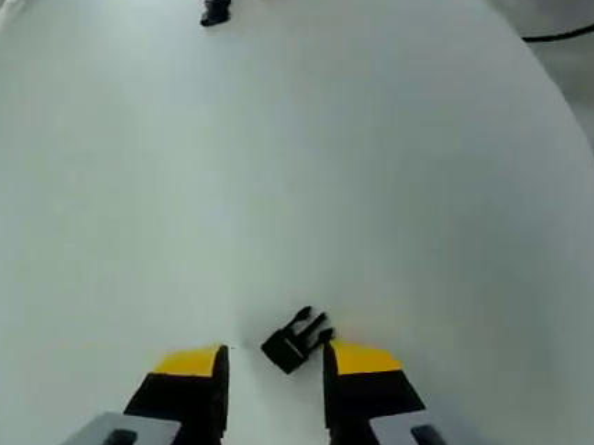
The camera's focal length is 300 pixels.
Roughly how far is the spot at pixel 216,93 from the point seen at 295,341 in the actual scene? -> About 14.8 cm, straight-line.
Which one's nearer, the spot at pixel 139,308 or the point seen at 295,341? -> the point seen at 295,341
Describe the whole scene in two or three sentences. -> A gripper with two fingers, each with a yellow patch, reaches over a smooth white table with a curved edge. A black pronged buckle piece lies near the gap between the fingertips. Another small black object is partly visible at the top, and a dark cable runs beyond the table at the upper right.
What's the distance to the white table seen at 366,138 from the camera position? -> It's 14.5 cm away.
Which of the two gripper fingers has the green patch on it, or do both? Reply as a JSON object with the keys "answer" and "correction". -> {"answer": "both", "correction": "The patches on the fingers are yellow, not green."}
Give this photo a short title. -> Gripper Over a Black Buckle Piece
